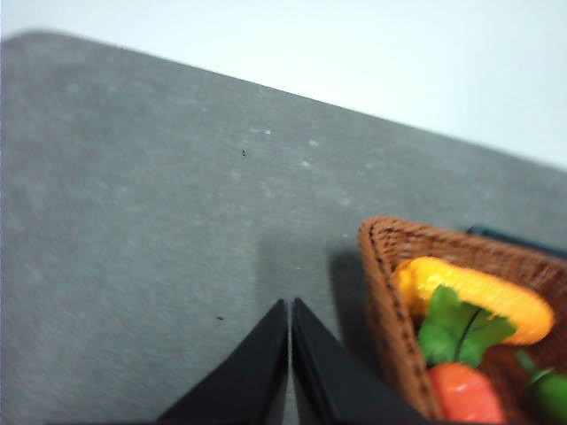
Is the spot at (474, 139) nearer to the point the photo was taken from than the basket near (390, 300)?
no
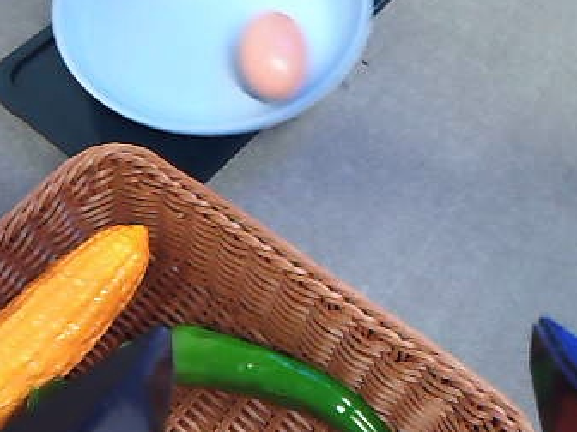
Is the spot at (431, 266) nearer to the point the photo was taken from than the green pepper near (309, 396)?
no
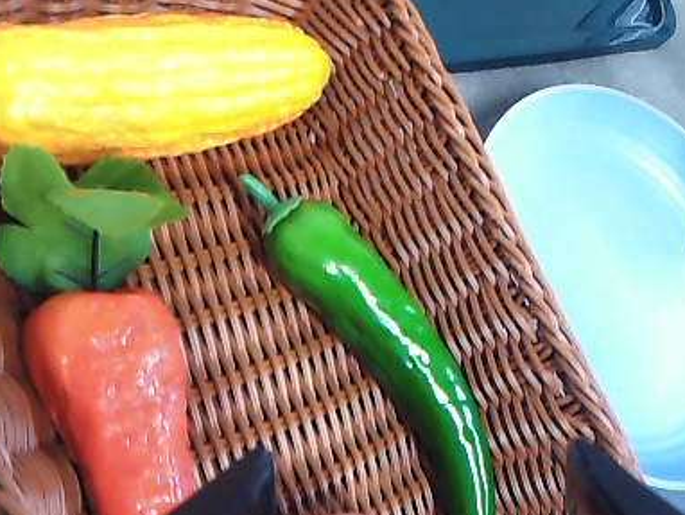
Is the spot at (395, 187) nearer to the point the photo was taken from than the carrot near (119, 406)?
no
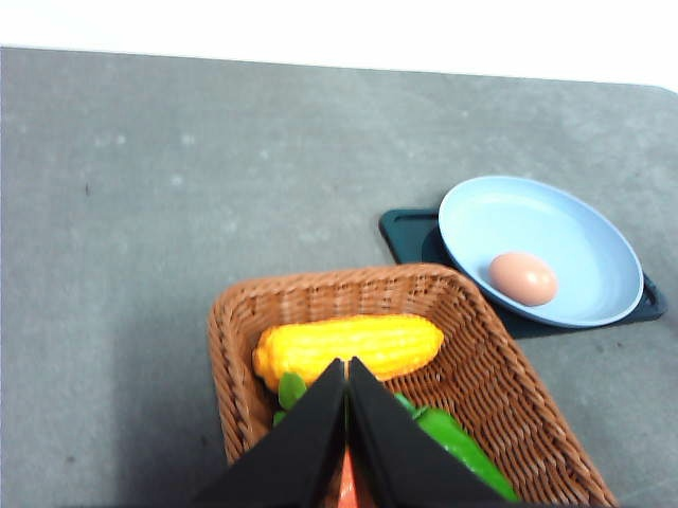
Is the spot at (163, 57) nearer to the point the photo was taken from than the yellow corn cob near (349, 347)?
no
